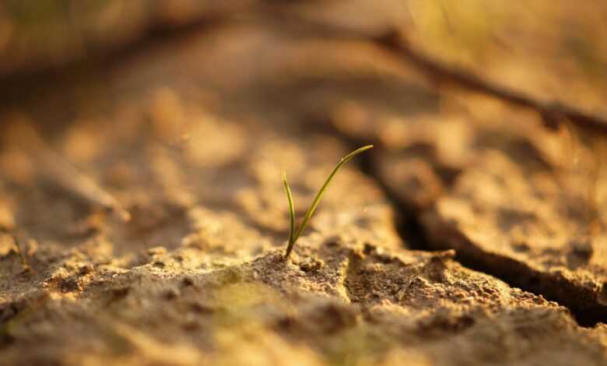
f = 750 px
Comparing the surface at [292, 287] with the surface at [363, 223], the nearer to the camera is the surface at [292, 287].
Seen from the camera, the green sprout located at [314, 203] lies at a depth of 15 centimetres.
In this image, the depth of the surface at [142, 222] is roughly 18 centimetres.
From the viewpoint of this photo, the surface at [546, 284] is 17 centimetres away.
